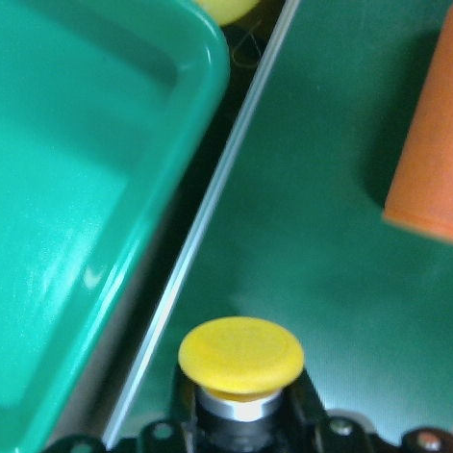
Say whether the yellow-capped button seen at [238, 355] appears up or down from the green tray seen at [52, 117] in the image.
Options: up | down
down
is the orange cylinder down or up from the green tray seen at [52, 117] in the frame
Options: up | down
down
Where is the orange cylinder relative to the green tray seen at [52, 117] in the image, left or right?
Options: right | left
right
